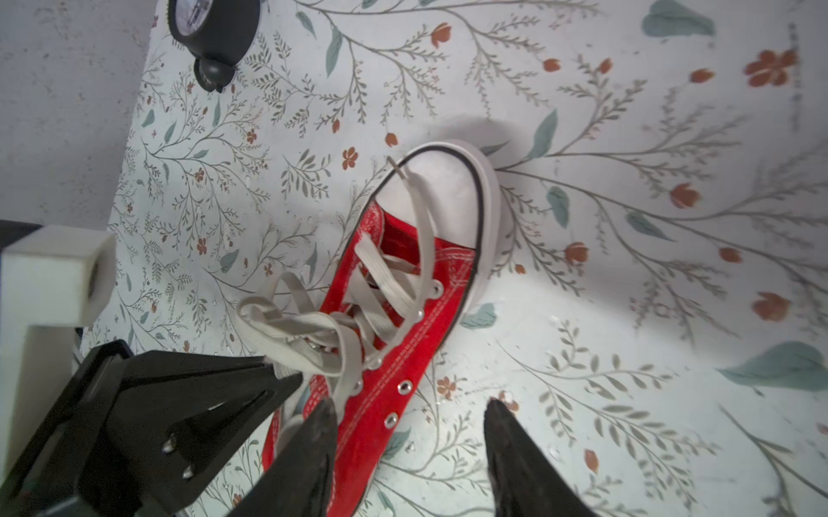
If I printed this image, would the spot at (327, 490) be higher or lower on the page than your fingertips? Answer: Lower
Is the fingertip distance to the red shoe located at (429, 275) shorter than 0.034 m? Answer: No
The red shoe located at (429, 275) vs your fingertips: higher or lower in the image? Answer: Higher
